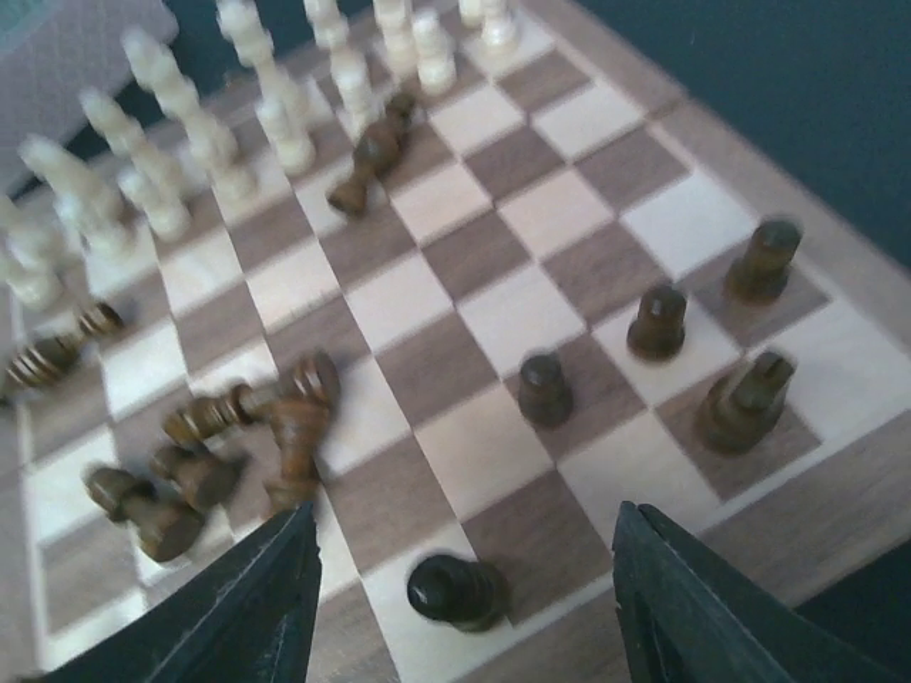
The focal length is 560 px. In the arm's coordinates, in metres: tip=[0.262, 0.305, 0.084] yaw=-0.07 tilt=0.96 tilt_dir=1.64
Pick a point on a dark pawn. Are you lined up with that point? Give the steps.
Dark pawn: pixel (453, 589)
Spot straight below the gripper: (506, 571)
Gap right in the picture ≈ -0.004 m
Gap up in the picture ≈ -0.007 m
Picture right, in the arm's axes = (cos(yaw), sin(yaw)) = (cos(-0.07), sin(-0.07)) = (0.998, -0.070)
Picture up, in the arm's axes = (-sin(yaw), cos(yaw)) = (0.070, 0.998)
Move = gap right × picture right + gap up × picture up = -0.004 × (0.998, -0.070) + (-0.007) × (0.070, 0.998) = (-0.004, -0.007) m
New position = tip + move = (0.262, 0.305) + (-0.004, -0.007) = (0.258, 0.298) m
Length of the move = √((-0.004)² + (-0.007)²) = 0.008 m
Lined up (within 0.02 m)? 0.008 < 0.02, so yes
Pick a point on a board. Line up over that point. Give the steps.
Board: pixel (491, 315)
Spot straight below the gripper: (506, 571)
Gap right in the picture ≈ -0.001 m
Gap up in the picture ≈ 0.076 m
Picture right, in the arm's axes = (cos(yaw), sin(yaw)) = (cos(-0.07), sin(-0.07)) = (0.998, -0.070)
Picture up, in the arm's axes = (-sin(yaw), cos(yaw)) = (0.070, 0.998)
Move = gap right × picture right + gap up × picture up = -0.001 × (0.998, -0.070) + 0.076 × (0.070, 0.998) = (0.004, 0.076) m
New position = tip + move = (0.262, 0.305) + (0.004, 0.076) = (0.266, 0.381) m
Length of the move = √(0.004² + 0.076²) = 0.076 m
Lined up already (within 0.02 m)? 0.076 ≥ 0.02, so no
